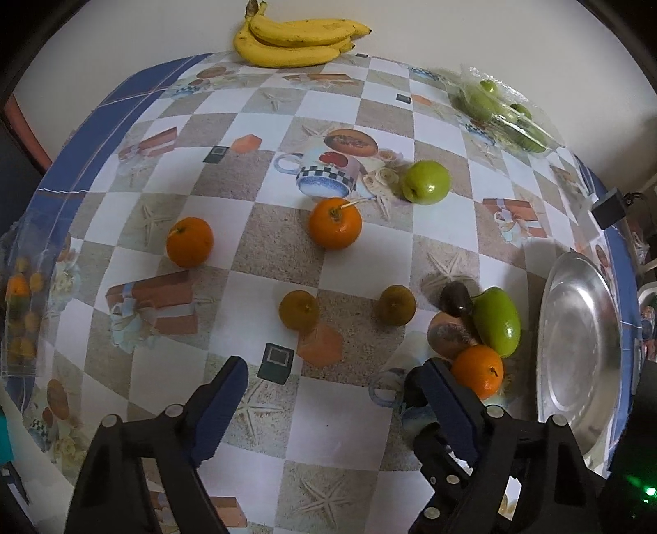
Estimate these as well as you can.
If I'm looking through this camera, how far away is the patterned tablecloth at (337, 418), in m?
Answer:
0.15
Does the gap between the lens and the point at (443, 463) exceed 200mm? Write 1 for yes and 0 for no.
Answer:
0
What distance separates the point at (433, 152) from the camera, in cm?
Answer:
23
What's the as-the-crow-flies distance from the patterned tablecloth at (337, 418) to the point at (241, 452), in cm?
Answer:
7
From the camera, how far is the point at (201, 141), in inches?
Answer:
8
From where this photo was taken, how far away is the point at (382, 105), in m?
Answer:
0.24
